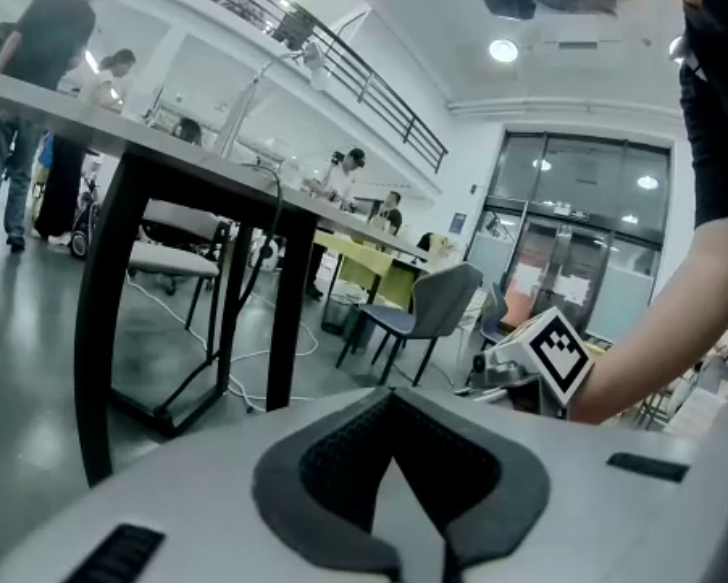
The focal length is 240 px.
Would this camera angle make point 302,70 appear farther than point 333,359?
Yes

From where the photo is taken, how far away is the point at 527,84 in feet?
10.73

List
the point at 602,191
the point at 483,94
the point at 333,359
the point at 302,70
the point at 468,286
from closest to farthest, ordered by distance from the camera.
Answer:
the point at 468,286 → the point at 333,359 → the point at 302,70 → the point at 602,191 → the point at 483,94

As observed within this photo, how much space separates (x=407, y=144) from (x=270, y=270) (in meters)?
3.59

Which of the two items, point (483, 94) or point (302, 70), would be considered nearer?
point (302, 70)

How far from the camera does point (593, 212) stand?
3.08 metres

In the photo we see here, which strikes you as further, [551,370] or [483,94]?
[483,94]

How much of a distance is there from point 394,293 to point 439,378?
0.83 meters

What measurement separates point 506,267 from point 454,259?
3.354 feet

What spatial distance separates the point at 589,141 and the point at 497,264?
3.19 meters

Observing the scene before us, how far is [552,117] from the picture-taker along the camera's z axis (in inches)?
127.99

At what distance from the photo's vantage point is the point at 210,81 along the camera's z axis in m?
2.62

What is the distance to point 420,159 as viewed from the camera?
4.64m

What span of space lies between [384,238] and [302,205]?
15.5cm

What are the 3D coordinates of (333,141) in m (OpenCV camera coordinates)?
(-0.585, -2.624, 3.834)

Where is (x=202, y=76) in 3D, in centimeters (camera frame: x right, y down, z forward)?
(-247.4, -305.6, 249.0)

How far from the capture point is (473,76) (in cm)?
392.8

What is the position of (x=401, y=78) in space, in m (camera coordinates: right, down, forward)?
(0.627, -4.083, 3.652)

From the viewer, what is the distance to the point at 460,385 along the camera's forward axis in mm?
1740

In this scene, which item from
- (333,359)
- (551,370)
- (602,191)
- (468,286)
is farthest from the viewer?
(602,191)

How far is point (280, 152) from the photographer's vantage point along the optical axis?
116.38 inches

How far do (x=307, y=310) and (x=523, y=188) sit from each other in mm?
4690

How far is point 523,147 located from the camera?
4.04 meters
